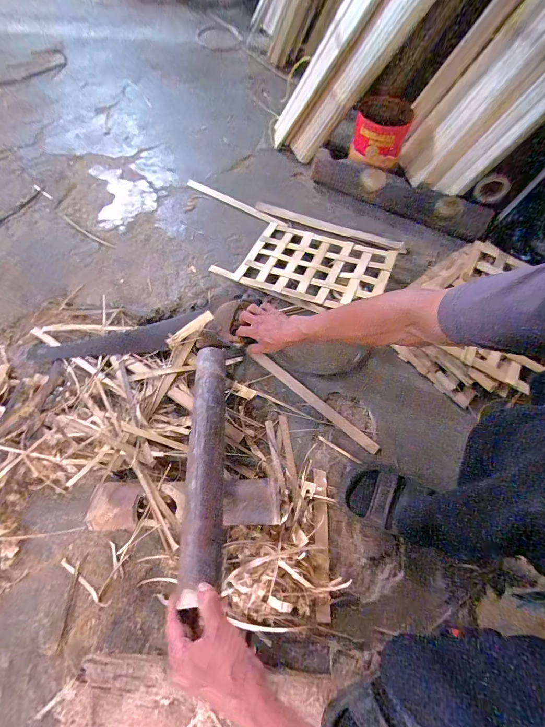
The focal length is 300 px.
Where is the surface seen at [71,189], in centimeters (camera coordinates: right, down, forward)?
(-58.2, -50.3, 87.6)

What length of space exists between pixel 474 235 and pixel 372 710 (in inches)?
38.88

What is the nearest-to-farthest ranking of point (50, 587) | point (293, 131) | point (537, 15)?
1. point (50, 587)
2. point (537, 15)
3. point (293, 131)

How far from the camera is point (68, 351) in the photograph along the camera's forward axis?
65.6 cm

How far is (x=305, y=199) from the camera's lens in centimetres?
88.9

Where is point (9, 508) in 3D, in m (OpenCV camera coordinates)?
(-0.454, 0.251, 0.521)

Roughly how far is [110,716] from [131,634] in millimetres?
82

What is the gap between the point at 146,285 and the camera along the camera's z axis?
2.493 ft

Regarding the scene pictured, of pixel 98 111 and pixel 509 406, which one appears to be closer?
pixel 509 406

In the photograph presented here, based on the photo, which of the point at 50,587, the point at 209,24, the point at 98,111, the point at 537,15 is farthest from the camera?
the point at 209,24

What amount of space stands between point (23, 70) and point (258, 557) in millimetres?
1671

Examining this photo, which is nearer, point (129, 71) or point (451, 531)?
point (451, 531)

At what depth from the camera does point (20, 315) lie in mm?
695

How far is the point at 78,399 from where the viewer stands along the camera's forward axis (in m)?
0.60

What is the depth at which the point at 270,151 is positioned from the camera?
3.096 feet

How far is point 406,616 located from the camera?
492mm

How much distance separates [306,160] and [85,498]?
1065 mm

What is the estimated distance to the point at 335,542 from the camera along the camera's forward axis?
0.52 m

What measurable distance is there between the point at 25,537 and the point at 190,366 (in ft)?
1.29

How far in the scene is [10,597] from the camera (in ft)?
1.56

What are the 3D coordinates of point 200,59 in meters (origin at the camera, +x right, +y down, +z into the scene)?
(-0.249, -1.045, 1.039)

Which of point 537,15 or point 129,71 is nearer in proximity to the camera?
point 537,15

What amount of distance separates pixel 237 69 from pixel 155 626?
150.6 cm
